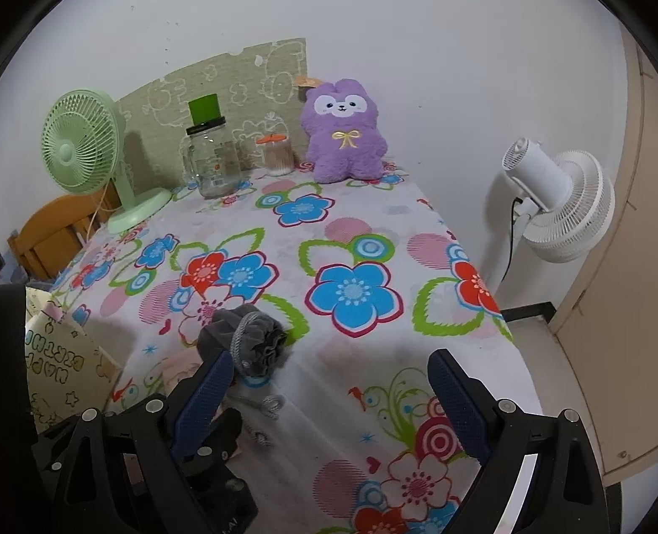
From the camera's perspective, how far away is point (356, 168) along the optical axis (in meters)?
0.401

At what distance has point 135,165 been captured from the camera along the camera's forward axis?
0.492 m

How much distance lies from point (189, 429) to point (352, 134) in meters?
0.425

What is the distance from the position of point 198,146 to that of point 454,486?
51.9 cm

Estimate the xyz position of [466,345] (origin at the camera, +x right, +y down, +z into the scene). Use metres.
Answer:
(0.102, 0.057, 0.167)

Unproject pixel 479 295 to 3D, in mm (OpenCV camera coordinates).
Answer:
(134, 24, 202)

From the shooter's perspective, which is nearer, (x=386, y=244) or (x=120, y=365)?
(x=120, y=365)

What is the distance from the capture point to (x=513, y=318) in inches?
37.63

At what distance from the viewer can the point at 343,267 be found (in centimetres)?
24.6

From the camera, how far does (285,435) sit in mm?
131

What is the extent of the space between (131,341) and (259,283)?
0.148 m

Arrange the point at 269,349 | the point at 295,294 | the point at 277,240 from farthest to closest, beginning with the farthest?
the point at 277,240
the point at 295,294
the point at 269,349

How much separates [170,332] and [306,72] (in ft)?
1.664

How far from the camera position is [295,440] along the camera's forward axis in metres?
0.128

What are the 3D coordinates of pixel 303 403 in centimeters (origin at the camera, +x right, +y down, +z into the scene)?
(-1.6, 8.6, 14.7)

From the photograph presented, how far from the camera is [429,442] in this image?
0.118m

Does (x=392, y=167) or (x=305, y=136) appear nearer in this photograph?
(x=392, y=167)

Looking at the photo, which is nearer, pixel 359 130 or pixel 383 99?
pixel 359 130

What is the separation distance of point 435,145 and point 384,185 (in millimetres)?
245

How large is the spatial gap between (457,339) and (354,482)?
123 millimetres

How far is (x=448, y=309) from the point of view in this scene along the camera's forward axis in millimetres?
194

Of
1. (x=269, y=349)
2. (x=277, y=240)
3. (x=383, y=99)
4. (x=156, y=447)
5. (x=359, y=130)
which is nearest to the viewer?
(x=156, y=447)

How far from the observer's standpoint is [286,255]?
0.880ft
